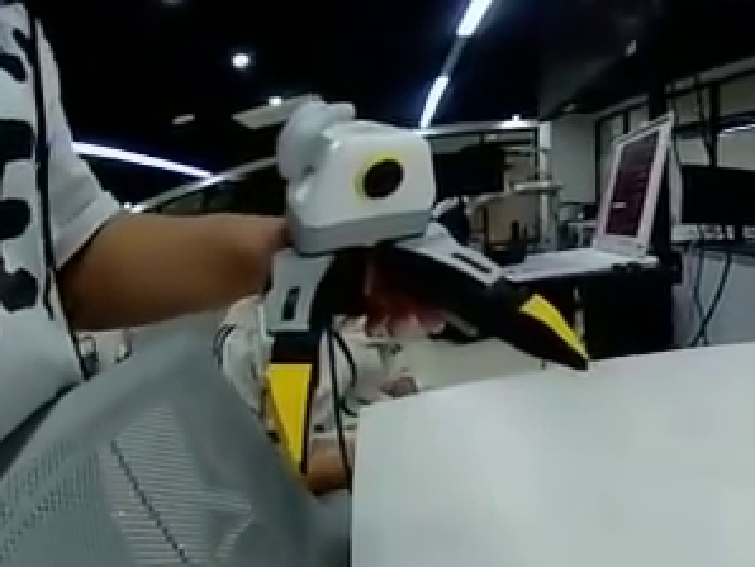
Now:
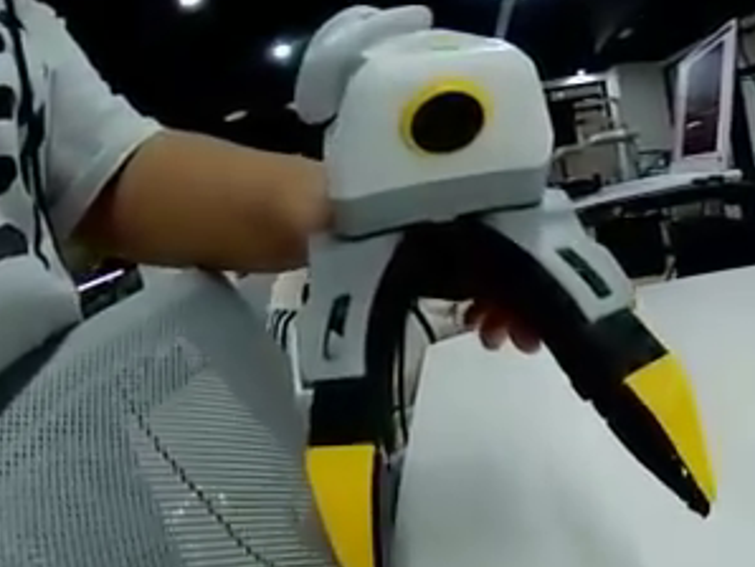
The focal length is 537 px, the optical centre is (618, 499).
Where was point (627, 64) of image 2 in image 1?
[563, 118]
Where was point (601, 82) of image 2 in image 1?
[534, 129]
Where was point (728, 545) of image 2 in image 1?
out of view
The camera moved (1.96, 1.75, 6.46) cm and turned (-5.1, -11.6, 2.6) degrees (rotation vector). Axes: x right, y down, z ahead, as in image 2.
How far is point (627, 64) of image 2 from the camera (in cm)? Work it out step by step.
Match in image 1: (563, 118)
Lens distortion: too large to triangulate
Depth by eye ≈ 346.4 cm
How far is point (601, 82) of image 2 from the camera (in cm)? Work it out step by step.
Match in image 1: (534, 129)
Lens distortion: too large to triangulate
Depth by eye ≈ 353.2 cm
